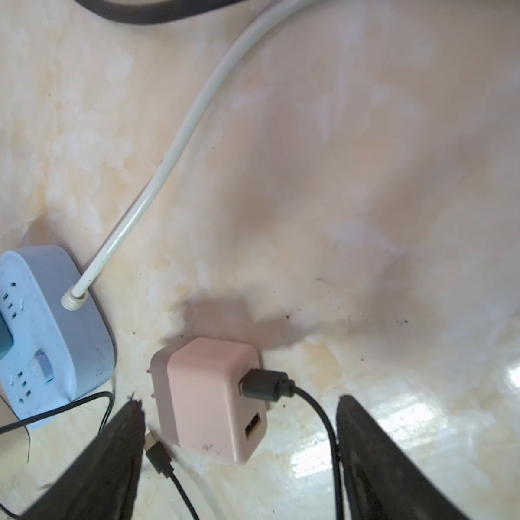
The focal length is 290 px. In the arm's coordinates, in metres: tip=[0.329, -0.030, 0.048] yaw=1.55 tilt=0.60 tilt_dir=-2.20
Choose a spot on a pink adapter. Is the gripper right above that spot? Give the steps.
Pink adapter: at (209, 395)
Where the gripper would land: (270, 381)
Offset right in the image ~ -0.025 m
Offset up in the image ~ -0.010 m
Image right, in the arm's axes = (cos(yaw), sin(yaw)) = (cos(1.55), sin(1.55)) = (0.021, 1.000)
Image up, in the arm's axes = (-sin(yaw), cos(yaw)) = (-1.000, 0.021)
Move = offset right * image right + offset up * image up = -0.025 * (0.021, 1.000) + (-0.010) * (-1.000, 0.021) = (0.009, -0.025) m
New position = tip + move = (0.329, -0.030) + (0.009, -0.025) = (0.338, -0.055) m
Length of the move = sqrt(0.009**2 + (-0.025)**2) = 0.027 m
Lined up (within 0.02 m)? 0.027 >= 0.02, so no
